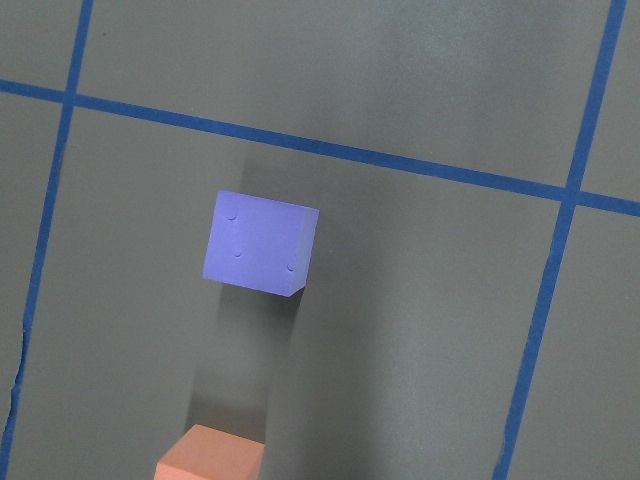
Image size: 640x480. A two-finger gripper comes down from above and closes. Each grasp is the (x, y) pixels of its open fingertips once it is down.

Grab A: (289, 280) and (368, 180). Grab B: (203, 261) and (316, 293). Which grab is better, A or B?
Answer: B

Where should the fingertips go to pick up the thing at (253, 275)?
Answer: [[251, 292], [272, 187]]

